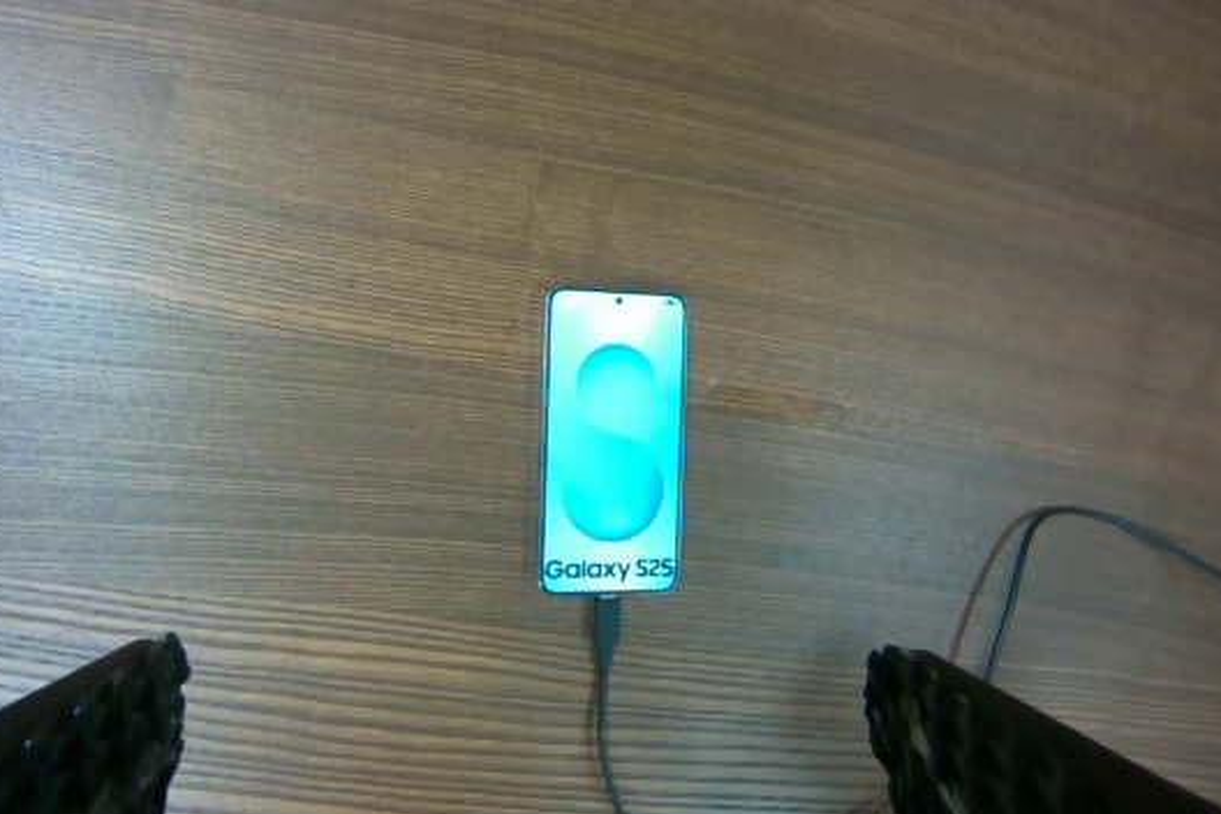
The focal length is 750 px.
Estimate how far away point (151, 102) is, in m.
0.315
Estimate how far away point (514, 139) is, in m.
0.351
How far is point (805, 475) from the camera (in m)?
0.390
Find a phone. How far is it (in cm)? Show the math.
Location: (613, 331)
Endpoints: (609, 592), (617, 291)
Size in the image = √((617 − 609)² + (592 − 291)²) = 301 px
Actual size ≈ 14.3 cm
Distance from the camera = focal length × actual size / size in the image = 750 × 14.3 / 301 = 35.6 cm
